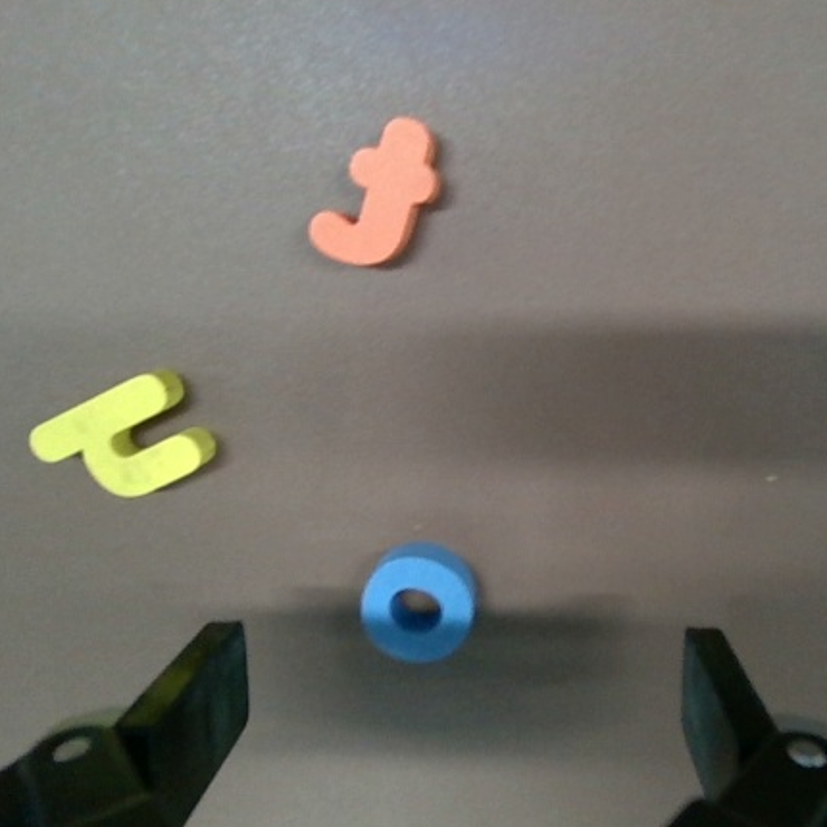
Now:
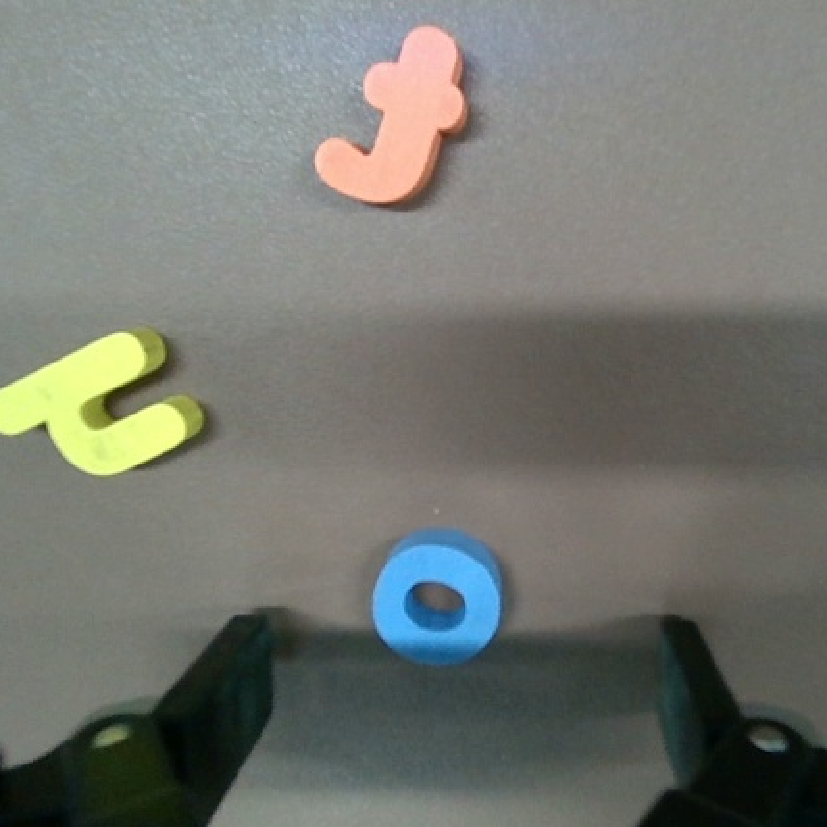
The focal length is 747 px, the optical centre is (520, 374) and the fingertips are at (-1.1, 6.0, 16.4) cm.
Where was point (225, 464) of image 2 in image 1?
[235, 486]
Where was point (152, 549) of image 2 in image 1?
[171, 559]
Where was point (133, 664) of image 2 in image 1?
[154, 660]
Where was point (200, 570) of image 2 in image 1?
[213, 578]
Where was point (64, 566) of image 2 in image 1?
[95, 575]
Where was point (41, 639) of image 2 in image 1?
[74, 638]
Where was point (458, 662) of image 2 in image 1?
[438, 658]
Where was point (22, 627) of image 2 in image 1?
[58, 628]
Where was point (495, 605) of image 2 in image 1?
[468, 609]
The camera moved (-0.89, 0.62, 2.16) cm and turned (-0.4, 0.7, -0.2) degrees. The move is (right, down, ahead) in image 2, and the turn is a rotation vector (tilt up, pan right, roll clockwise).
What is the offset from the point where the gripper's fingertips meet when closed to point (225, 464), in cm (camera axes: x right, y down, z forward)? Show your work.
In image 1: (235, 486)
Lens distortion: small
Corrected for the turn = (235, 486) rotated by (0.4, -0.7, 0.2) degrees = (224, 480)
Parallax in y = 480 - 464 = 16 px
Pixels from centre = 480 - 374 = 106 px
Depth = (focal length * move down - pixels from centre * move ahead) / parallax = (747 * 0.62 - 106 * 2.16) / 16 = (463.14 - 228.96) / 16 = 234.18 / 16 = 14.6 cm
Right of the camera = (x - centre x) * depth / focal length = (225 - 520) * 14.6 / 747 = -5.8 cm
Down from the camera = (y - centre y) * depth / focal length = (464 - 374) * 14.6 / 747 = 1.8 cm
From the fingertips = (right, down, depth) - fingertips = (-5.8, 1.8, 14.6) - (-1.1, 6.0, 16.4) = (-4.7, -4.2, -1.8) cm
Would the fingertips close on that exact spot? no
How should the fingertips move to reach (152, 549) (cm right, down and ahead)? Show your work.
In image 1: (171, 559)
Lens distortion: small
Corrected for the turn = (171, 559) rotated by (0.4, -0.7, 0.2) degrees = (160, 553)
Parallax in x = 160 - 152 = 8 px, too small to triangulate
Depth ~ 14.9 cm
Right of the camera = (x - centre x) * depth / focal length = (152 - 520) * 14.9 / 747 = -7.3 cm
Down from the camera = (y - centre y) * depth / focal length = (549 - 374) * 14.9 / 747 = 3.5 cm
From the fingertips = (right, down, depth) - fingertips = (-7.3, 3.5, 14.9) - (-1.1, 6.0, 16.4) = (-6.2, -2.5, -1.5) cm
Would the fingertips close on that exact spot? no
